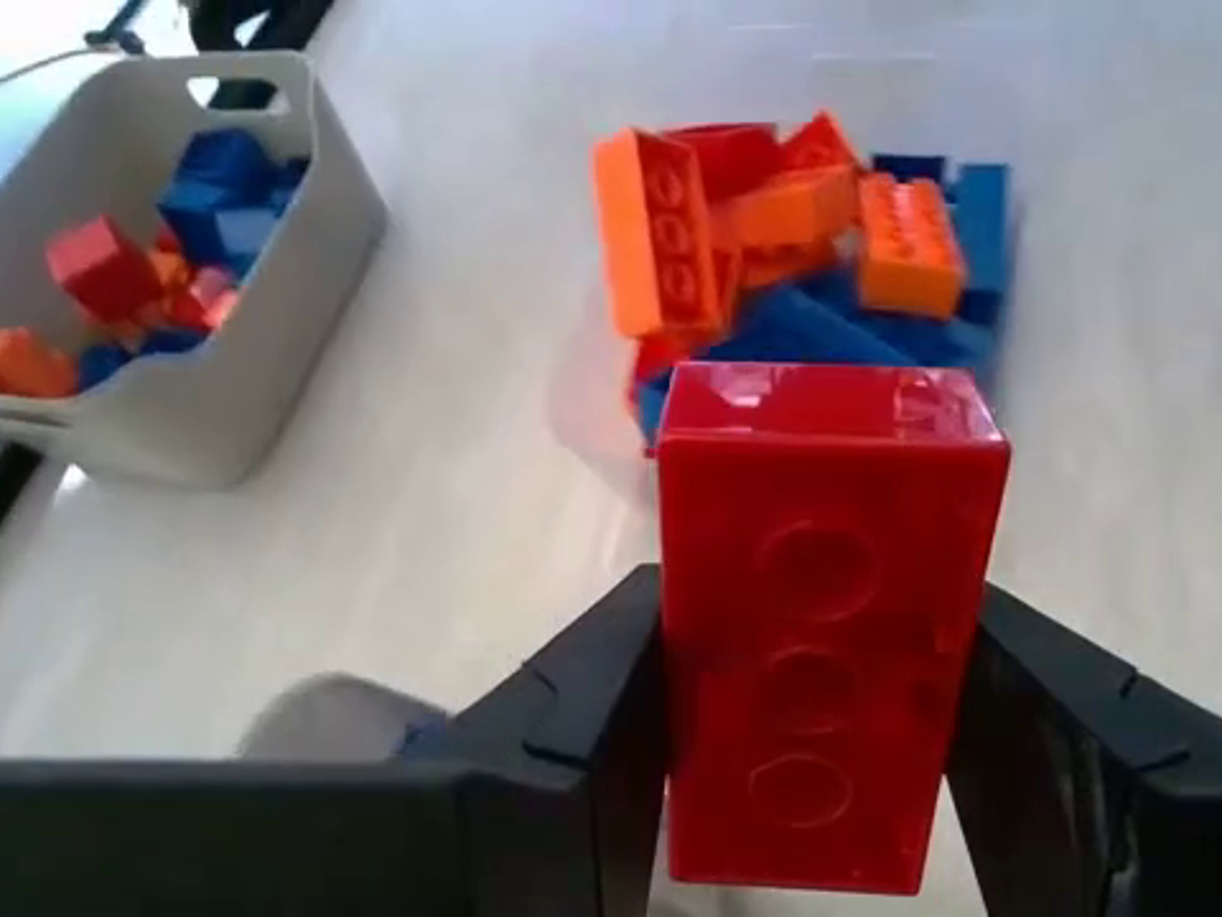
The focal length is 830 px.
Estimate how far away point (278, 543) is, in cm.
35.1
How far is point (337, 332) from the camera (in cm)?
40.4
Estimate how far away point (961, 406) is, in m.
0.080
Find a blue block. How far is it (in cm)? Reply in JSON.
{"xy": [907, 166], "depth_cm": 34.2}
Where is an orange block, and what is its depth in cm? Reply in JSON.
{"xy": [912, 268], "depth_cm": 27.4}
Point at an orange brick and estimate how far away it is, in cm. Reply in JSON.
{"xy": [795, 212], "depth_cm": 28.9}
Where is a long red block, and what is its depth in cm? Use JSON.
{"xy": [833, 462], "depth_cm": 7.4}
